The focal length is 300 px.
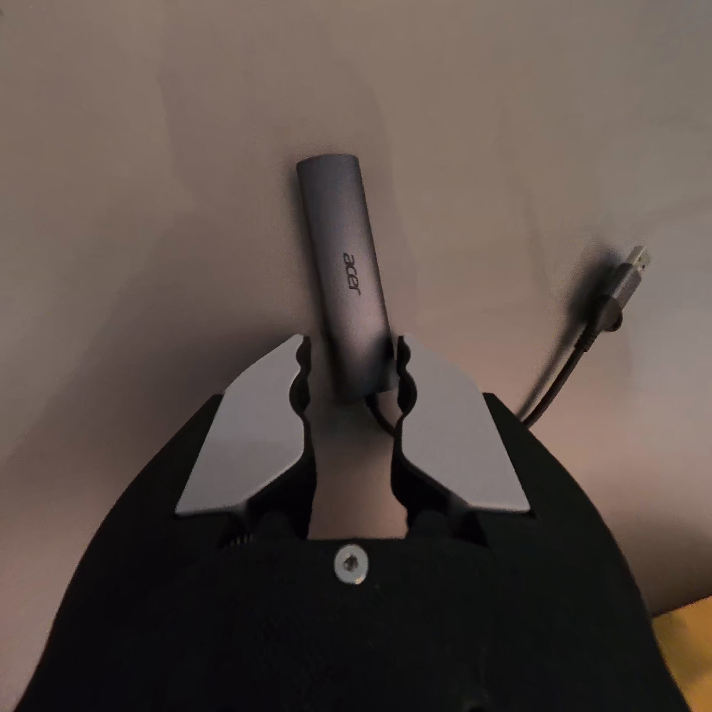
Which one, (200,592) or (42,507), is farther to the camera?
(42,507)

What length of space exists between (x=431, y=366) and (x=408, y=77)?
15.3cm

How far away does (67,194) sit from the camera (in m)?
0.137

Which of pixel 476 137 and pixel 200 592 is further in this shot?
pixel 476 137

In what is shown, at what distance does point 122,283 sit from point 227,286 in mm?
47

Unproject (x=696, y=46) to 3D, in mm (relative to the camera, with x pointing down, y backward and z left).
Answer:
(-175, -168, -192)

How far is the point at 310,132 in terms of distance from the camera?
14.8cm

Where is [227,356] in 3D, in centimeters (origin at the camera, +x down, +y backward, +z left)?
(0.0, -14.4, 6.2)

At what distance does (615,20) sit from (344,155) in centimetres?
17.7

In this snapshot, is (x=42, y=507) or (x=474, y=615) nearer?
(x=474, y=615)

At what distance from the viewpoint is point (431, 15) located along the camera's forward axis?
0.153 metres

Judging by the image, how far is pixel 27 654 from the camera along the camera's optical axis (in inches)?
5.28

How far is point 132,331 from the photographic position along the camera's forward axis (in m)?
0.139

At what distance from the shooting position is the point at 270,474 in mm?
69

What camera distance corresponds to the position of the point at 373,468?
0.497ft

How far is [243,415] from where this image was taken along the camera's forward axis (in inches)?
3.38

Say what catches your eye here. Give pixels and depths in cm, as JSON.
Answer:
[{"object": "grey tube-shaped hub", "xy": [343, 262], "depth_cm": 13.4}, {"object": "USB plug", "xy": [632, 269], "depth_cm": 15.1}]

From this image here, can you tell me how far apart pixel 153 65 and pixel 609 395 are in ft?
0.932
